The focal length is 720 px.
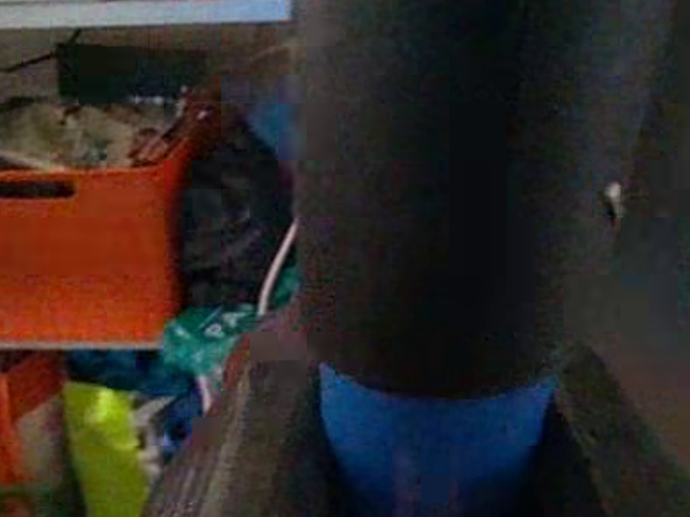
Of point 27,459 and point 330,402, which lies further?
point 27,459

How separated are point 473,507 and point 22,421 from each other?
911 mm

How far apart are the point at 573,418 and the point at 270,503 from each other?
3.0 centimetres

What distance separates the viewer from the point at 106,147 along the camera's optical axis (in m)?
0.81

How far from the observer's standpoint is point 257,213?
0.76m

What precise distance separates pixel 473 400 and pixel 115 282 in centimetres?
73.6

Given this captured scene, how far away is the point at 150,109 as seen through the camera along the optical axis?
867 millimetres

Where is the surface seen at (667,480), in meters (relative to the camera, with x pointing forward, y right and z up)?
(0.063, 0.028, -0.020)

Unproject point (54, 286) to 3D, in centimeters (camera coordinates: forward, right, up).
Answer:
(75.7, -30.7, -3.0)

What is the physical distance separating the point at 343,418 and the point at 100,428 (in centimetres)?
88.8

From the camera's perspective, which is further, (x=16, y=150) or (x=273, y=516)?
(x=16, y=150)

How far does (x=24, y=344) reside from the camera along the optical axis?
2.647ft

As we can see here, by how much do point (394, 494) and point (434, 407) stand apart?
0.01 metres

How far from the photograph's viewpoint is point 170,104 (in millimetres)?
877

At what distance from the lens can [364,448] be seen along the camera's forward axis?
64 millimetres

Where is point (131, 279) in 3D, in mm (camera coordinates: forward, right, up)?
(747, -223, -22)

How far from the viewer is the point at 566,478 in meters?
0.06

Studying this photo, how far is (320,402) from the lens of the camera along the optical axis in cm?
6.8

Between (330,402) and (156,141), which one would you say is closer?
(330,402)

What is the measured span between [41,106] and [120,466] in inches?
18.01

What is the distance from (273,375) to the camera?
6.9 centimetres
